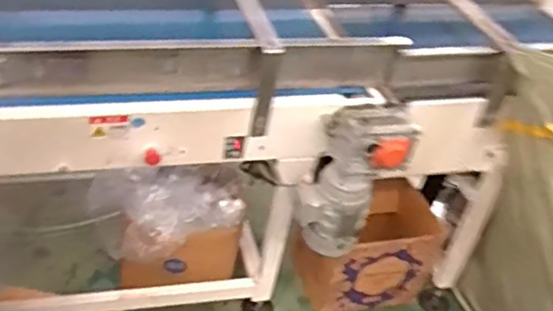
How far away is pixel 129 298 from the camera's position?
1.782 meters

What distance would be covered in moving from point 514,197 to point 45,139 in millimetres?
1248

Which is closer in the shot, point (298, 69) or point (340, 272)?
point (298, 69)

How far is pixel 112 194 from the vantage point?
184.9 centimetres

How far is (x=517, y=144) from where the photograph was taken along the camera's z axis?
5.349 ft

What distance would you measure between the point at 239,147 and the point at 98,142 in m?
0.342

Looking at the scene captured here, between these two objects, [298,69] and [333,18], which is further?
[333,18]

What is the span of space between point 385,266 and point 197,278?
577 millimetres

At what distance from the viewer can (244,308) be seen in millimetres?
1913

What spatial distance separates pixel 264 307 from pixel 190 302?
0.838 feet

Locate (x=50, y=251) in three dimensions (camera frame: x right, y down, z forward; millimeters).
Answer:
(-748, 320, 1926)

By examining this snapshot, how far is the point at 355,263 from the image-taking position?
1878 mm

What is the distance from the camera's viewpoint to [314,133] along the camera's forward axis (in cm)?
152.2

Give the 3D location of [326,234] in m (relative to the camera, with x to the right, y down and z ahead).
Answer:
(0.116, 0.192, 1.529)

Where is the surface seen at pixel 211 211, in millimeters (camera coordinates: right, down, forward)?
(-203, 167, 1820)

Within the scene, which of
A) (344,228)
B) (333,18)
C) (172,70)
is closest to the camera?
(172,70)

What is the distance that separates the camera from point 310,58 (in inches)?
54.04

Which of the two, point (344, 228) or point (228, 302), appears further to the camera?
point (228, 302)

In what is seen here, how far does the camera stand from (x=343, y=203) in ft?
4.898

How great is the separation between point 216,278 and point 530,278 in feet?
2.888

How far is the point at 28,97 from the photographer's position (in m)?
1.223

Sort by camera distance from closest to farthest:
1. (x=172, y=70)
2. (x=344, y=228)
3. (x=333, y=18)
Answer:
1. (x=172, y=70)
2. (x=344, y=228)
3. (x=333, y=18)

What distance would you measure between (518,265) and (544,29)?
2.563 feet
